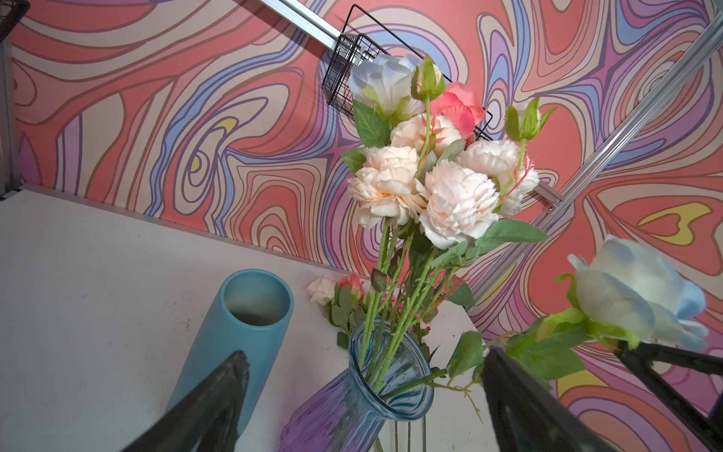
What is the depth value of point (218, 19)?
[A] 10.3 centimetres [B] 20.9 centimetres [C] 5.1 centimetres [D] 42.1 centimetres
D
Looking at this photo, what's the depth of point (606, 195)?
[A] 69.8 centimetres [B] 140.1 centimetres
A
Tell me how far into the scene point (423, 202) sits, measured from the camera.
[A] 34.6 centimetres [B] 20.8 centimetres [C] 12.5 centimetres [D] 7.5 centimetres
B
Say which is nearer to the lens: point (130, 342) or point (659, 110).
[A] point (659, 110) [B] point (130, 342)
B
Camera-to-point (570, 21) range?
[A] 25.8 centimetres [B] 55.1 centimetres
B
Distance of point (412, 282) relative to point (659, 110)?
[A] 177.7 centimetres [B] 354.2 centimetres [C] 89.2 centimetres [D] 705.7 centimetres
C
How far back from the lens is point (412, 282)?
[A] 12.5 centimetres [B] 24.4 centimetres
B
